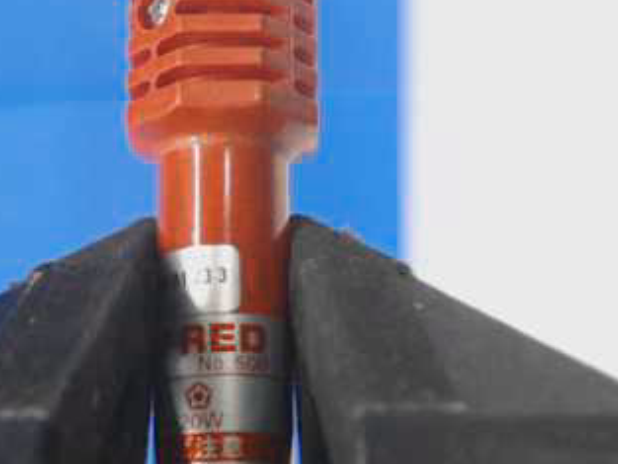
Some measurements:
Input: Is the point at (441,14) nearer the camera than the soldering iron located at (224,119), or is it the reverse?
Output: the soldering iron located at (224,119)
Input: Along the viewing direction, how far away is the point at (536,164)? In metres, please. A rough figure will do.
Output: about 0.24 meters
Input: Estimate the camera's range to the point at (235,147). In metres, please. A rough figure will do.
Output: about 0.15 meters
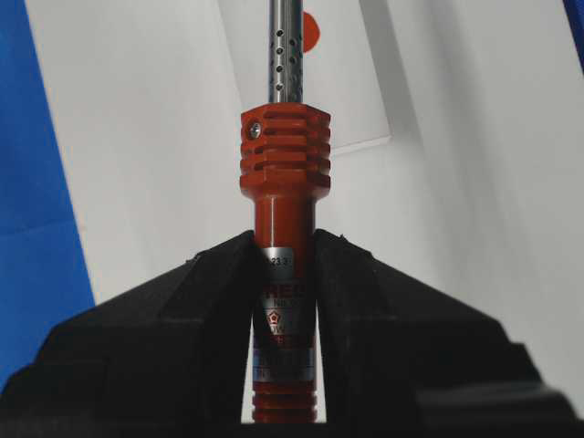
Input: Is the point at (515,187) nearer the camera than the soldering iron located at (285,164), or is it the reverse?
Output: the soldering iron located at (285,164)
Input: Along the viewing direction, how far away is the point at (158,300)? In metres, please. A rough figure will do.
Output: about 0.10 meters
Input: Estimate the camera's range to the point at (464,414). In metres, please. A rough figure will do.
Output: about 0.07 meters
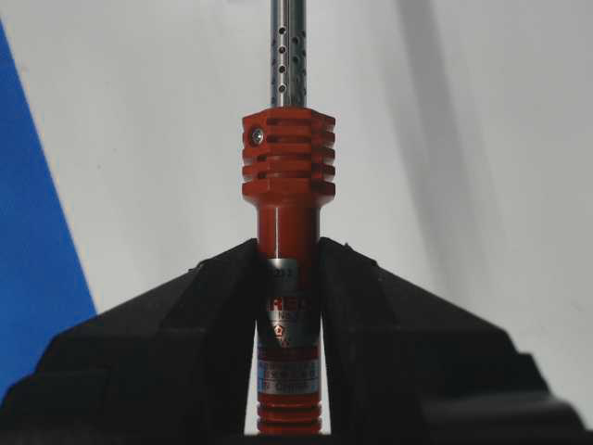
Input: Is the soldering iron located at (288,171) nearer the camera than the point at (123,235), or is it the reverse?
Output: the soldering iron located at (288,171)
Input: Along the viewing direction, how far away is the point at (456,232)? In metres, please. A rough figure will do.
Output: about 0.24 meters
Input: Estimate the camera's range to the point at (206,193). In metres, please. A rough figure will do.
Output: about 0.24 meters
